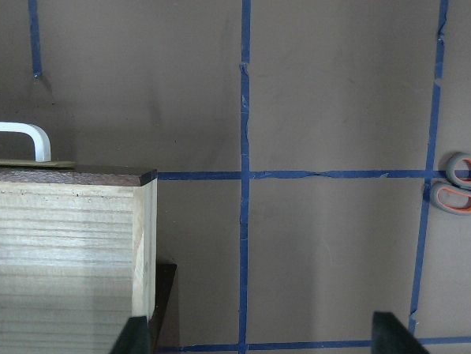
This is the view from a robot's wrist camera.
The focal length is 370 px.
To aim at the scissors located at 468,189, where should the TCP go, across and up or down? Adjust 29.8 cm to the right and 2.3 cm up.
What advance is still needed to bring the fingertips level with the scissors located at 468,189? That'd be 32.4 cm.
